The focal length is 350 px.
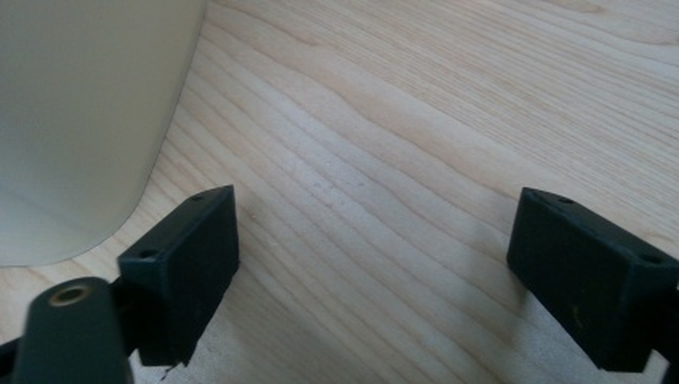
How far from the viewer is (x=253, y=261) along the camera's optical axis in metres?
0.105

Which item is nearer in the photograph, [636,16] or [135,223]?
[135,223]

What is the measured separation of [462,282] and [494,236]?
0.060ft

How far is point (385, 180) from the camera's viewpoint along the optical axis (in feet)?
0.382

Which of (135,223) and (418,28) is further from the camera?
(418,28)

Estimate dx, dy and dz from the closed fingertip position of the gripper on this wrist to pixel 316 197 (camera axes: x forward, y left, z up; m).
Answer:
(0.002, 0.016, 0.005)

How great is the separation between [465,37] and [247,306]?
136mm

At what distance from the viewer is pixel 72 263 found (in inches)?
4.27

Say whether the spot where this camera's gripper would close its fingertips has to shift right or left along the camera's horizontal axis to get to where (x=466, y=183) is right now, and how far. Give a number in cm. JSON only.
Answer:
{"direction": "right", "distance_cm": 3.4}

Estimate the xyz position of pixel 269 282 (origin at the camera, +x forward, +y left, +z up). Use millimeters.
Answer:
(102, 20, -27)

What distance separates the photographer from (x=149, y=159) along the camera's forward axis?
0.390 feet

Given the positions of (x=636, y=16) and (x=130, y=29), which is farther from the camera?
(x=636, y=16)

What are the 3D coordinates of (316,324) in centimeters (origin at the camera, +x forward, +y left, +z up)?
(9.7, 0.6, -3.7)

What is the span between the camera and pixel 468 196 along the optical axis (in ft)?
0.371

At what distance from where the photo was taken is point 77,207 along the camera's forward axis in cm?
10.2

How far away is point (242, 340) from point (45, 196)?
0.065 metres

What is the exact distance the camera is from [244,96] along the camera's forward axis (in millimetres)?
134

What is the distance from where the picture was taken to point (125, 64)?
10.7cm

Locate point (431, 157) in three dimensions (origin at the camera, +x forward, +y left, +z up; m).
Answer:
(0.120, -0.032, 0.012)

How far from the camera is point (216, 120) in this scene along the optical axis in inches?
5.08

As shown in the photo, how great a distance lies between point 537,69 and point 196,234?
0.141 meters

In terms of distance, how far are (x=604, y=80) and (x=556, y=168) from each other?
0.166ft

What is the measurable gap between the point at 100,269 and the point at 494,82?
15.3cm

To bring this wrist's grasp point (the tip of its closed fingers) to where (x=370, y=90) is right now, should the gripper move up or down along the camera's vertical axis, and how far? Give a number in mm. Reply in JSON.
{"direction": "up", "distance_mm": 46}

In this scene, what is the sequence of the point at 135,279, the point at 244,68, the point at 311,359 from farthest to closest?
the point at 244,68
the point at 311,359
the point at 135,279

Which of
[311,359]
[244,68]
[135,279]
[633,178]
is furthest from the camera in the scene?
[244,68]

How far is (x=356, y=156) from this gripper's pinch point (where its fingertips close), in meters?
0.021
